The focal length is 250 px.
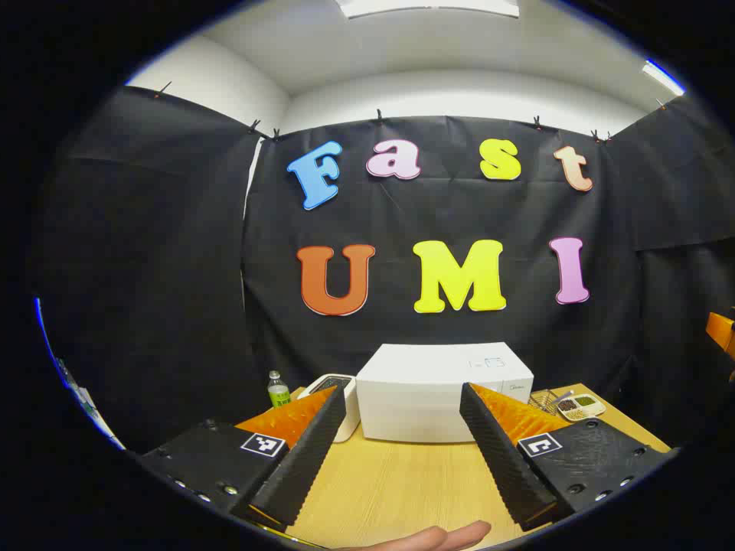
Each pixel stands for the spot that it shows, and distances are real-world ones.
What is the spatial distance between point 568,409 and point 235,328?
4.110 feet

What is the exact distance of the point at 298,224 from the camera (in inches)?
38.10

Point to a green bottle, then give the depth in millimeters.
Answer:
[278,389], 549 millimeters

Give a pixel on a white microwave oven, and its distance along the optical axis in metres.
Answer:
(445, 392), 0.440 metres

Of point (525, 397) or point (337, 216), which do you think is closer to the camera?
point (525, 397)

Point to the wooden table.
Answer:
(403,482)

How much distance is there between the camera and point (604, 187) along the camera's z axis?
0.656 m

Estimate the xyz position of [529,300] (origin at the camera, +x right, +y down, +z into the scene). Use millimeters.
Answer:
(587, 104, 749)

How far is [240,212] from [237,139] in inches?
16.83

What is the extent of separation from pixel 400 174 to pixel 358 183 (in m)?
0.172

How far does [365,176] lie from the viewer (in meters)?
0.938

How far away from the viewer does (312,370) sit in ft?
2.961

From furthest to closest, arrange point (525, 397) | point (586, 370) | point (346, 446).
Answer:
point (586, 370) → point (346, 446) → point (525, 397)

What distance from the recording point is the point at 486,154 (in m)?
0.830

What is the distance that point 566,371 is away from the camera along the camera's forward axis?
0.681 metres

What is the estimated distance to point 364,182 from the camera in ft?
3.072

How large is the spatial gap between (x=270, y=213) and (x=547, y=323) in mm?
1250

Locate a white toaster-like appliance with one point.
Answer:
[349, 412]

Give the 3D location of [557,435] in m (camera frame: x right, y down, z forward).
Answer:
(0.068, 0.071, 0.051)

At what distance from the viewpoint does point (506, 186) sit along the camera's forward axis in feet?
2.662

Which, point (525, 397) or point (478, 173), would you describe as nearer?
point (525, 397)
